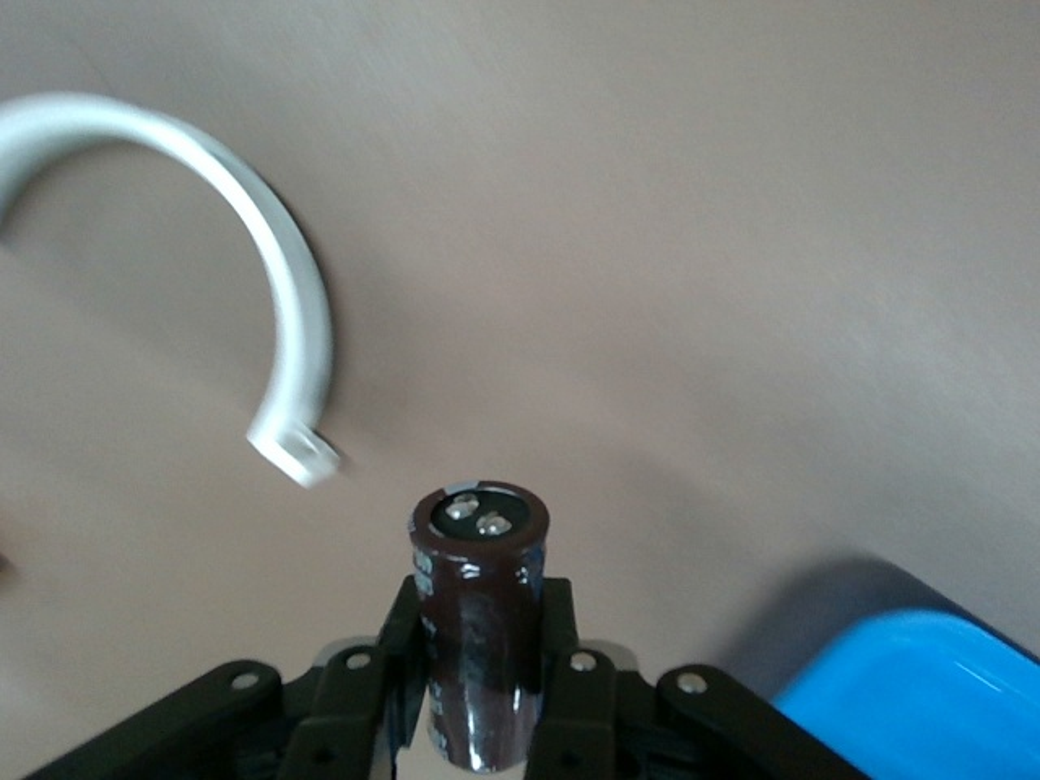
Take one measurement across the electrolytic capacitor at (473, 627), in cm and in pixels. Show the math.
True size ≈ 2.5 cm
Opposite edges: (424, 627), (540, 627)
Apparent size = 540 - 424 = 116 px
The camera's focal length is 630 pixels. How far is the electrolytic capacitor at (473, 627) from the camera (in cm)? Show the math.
Depth = focal length · true size / apparent size = 630 · 2.5 / 116 = 13.6 cm
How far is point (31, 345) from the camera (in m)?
0.278
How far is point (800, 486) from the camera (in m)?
0.257
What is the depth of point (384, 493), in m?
0.279
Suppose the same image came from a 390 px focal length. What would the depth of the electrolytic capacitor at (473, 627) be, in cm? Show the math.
Depth = focal length · true size / apparent size = 390 · 2.5 / 116 = 8.4 cm
